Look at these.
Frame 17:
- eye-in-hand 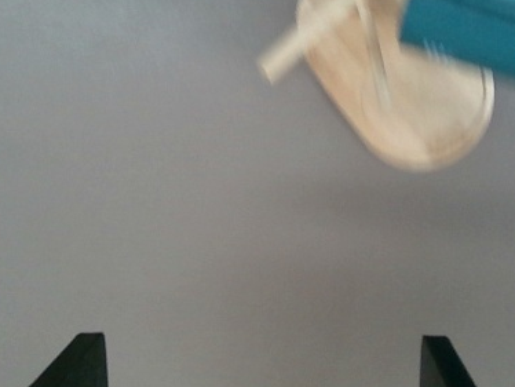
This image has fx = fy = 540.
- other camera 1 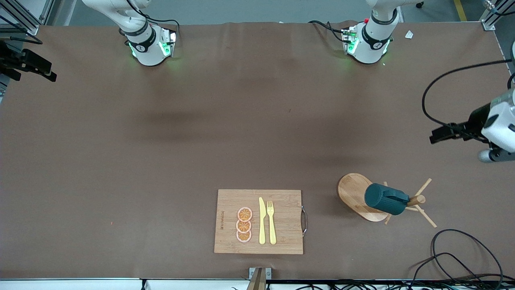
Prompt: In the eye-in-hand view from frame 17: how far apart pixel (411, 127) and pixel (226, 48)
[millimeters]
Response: 192 millimeters.

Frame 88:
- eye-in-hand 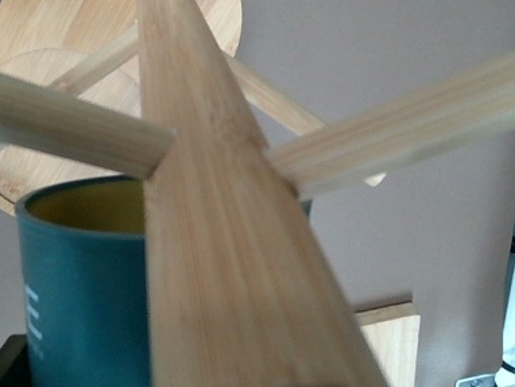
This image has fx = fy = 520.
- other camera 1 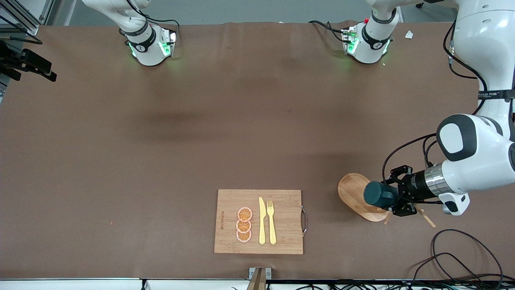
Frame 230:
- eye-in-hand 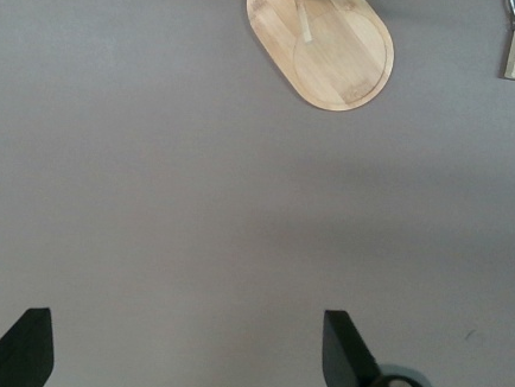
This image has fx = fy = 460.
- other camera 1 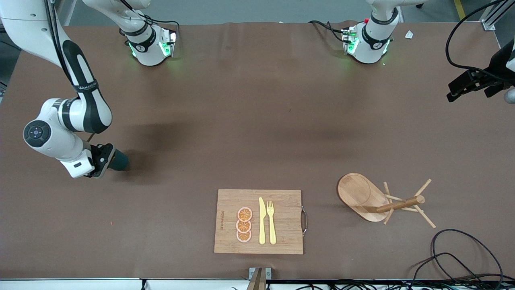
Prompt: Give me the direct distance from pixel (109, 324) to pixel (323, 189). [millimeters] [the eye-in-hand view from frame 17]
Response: 268 millimeters.

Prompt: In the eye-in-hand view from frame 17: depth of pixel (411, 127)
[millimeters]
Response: 505 millimeters.

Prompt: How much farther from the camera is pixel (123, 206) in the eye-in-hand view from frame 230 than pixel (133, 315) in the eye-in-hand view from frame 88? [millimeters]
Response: 546 millimeters.

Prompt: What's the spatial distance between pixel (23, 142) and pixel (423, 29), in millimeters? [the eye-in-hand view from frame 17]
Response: 416 millimeters.

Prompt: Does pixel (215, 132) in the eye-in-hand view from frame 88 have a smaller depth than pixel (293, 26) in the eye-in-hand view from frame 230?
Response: Yes.

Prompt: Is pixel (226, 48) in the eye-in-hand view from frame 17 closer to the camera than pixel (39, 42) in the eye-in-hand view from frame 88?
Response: No.

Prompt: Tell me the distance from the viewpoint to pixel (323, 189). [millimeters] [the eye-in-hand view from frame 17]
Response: 533 millimeters.

